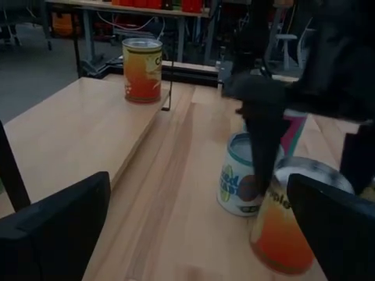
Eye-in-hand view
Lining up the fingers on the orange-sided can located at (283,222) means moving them 3 in to the right and 3 in down.
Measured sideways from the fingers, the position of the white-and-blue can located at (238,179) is 2 in to the right.
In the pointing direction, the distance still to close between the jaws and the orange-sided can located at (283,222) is 3 in.
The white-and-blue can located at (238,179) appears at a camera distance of 11 in.
